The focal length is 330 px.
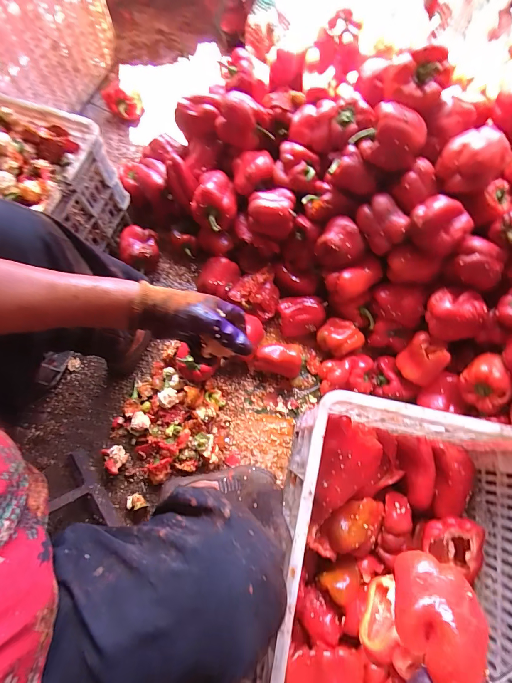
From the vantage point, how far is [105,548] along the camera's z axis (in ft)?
1.106

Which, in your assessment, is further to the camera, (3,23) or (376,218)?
(3,23)

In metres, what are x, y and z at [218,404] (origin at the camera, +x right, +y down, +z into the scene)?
(-0.086, 0.144, 0.758)

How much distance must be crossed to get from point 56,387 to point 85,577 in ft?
1.863

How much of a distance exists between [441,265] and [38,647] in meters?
0.761

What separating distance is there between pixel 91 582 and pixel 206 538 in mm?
115

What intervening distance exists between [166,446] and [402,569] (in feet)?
1.603

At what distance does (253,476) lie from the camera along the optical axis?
69.2 cm

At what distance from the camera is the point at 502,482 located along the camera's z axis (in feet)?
1.827

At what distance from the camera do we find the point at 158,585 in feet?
0.942

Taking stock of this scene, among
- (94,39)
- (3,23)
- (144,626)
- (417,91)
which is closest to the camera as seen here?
(144,626)

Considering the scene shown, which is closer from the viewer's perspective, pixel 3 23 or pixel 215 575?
pixel 215 575

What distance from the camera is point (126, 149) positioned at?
0.935 m

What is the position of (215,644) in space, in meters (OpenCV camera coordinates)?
(-0.032, 0.238, 0.260)

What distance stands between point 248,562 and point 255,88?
2.794 ft

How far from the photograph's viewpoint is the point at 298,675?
0.535 m

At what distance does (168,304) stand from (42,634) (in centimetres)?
30.4

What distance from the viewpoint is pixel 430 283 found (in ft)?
2.202

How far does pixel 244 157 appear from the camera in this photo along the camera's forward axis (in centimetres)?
72.0

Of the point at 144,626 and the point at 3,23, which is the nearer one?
the point at 144,626

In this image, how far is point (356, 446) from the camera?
1.936 feet

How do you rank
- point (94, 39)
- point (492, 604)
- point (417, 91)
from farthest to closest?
point (94, 39) → point (417, 91) → point (492, 604)

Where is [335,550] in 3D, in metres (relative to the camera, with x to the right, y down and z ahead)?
(0.140, 0.370, 0.583)
